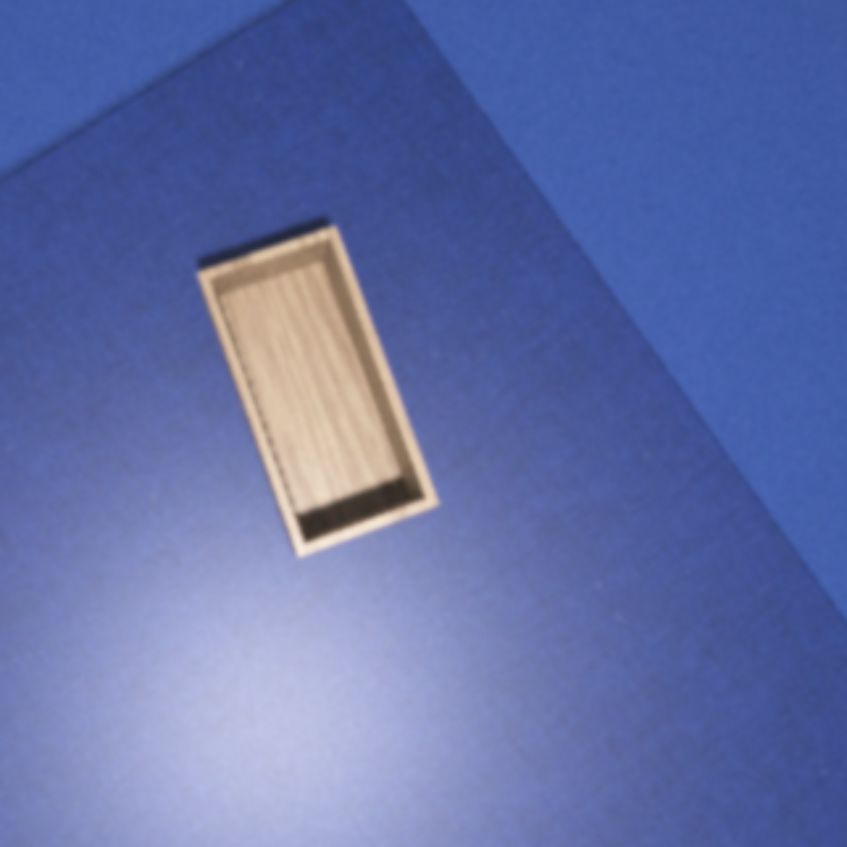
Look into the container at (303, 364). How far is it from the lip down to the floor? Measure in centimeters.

5.8 cm.

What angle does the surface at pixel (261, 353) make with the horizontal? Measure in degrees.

0°.

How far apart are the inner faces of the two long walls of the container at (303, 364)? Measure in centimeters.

6.5 cm.

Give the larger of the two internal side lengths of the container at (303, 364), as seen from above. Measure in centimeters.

14.1 cm.

